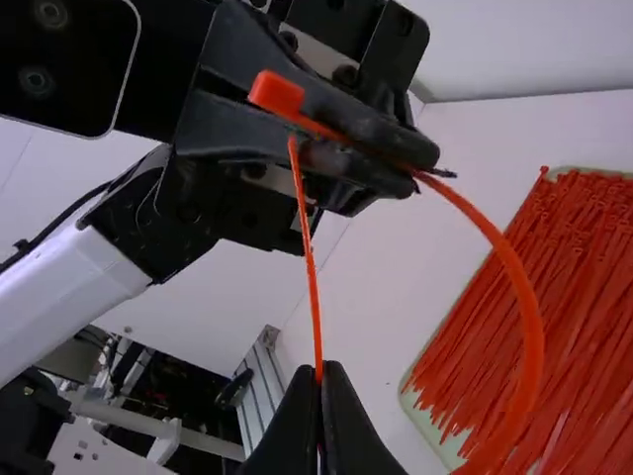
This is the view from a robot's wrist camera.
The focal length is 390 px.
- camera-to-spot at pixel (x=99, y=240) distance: 21.2 centimeters
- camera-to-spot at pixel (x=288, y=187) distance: 13.3 centimeters
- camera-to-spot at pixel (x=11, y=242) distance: 69.2 centimeters
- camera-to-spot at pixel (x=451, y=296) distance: 54.1 centimeters
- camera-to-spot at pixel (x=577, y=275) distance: 40.4 centimeters
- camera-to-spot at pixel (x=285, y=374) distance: 78.8 centimeters
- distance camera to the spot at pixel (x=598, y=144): 47.0 centimeters
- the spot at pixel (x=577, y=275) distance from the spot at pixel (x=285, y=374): 56.3 centimeters
